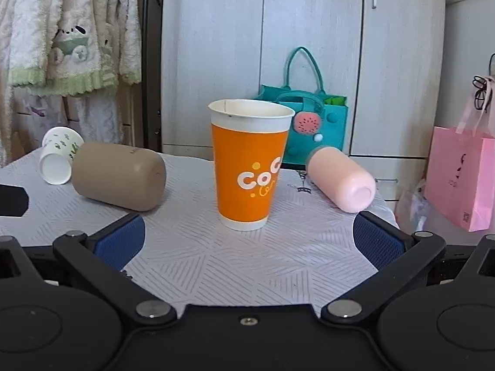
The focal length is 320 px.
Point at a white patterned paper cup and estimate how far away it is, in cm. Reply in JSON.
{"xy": [59, 154], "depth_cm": 40.3}
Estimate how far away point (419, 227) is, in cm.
107.4
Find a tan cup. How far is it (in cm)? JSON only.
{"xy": [118, 176], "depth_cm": 35.0}
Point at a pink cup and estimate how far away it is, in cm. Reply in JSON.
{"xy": [341, 181], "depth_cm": 39.6}
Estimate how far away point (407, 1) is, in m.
1.01
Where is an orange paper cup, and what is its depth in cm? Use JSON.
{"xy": [249, 163], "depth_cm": 32.6}
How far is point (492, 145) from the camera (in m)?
0.67
